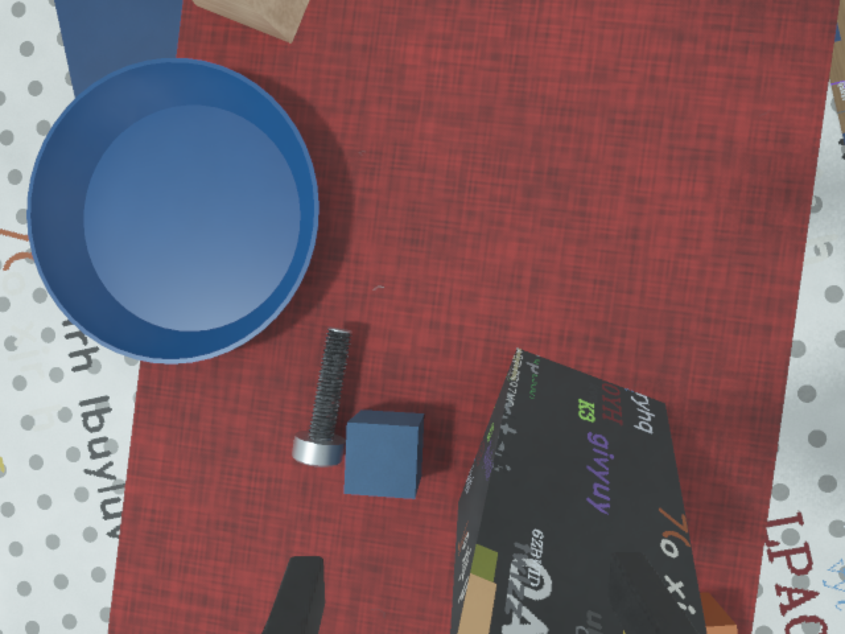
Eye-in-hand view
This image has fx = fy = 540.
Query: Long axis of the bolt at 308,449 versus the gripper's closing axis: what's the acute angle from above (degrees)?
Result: roughly 79°
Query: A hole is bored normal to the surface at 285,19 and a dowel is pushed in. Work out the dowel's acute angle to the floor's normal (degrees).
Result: roughly 68°
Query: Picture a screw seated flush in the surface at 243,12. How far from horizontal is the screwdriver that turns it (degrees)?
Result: roughly 0°
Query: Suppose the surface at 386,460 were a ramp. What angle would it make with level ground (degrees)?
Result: roughly 0°
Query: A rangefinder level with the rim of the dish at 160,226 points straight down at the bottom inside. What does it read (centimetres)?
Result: roughly 1.8 cm
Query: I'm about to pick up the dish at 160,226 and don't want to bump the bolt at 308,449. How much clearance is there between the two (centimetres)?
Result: roughly 2.0 cm
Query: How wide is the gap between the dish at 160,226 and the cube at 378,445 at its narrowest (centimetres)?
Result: roughly 5.4 cm
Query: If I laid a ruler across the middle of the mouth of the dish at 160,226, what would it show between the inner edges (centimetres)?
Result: roughly 13.1 cm
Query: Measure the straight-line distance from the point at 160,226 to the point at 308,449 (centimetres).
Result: roughly 12.8 cm
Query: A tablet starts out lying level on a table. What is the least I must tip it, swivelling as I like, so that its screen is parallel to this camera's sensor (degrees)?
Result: roughly 5°
